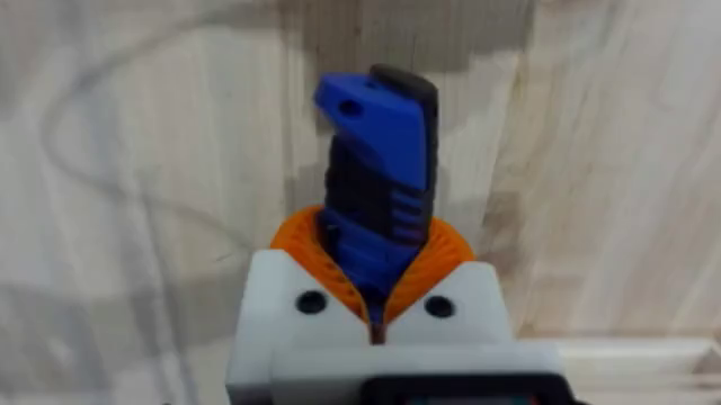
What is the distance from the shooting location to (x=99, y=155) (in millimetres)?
249

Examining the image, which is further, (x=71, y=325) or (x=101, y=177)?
(x=71, y=325)

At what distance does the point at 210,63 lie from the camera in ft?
0.755

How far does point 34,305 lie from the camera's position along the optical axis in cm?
29.6

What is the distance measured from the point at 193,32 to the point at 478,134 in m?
0.175

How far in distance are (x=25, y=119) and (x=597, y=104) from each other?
340 mm

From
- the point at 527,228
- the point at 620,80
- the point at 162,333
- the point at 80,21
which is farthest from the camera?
the point at 162,333

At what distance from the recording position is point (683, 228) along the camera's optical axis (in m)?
0.302

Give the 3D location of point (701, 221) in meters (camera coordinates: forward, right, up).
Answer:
(0.299, 0.244, -0.018)

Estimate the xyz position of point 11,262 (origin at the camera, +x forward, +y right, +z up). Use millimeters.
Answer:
(279, -240, -45)

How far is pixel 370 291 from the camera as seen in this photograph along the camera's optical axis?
163 mm

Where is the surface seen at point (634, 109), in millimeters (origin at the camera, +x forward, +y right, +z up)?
(258, 168, 54)

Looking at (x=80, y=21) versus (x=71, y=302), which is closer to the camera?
(x=80, y=21)

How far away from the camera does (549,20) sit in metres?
0.232

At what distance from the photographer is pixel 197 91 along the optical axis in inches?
9.30

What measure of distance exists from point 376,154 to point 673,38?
0.214m

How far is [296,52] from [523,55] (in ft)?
0.427

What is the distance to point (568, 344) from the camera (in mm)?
346

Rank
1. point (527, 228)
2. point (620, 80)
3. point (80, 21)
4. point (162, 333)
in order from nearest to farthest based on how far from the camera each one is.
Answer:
1. point (80, 21)
2. point (620, 80)
3. point (527, 228)
4. point (162, 333)

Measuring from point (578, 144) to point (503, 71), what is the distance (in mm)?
73

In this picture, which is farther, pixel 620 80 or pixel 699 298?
pixel 699 298

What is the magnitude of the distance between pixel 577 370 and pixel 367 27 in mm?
311

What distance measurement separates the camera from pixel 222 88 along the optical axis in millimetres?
236
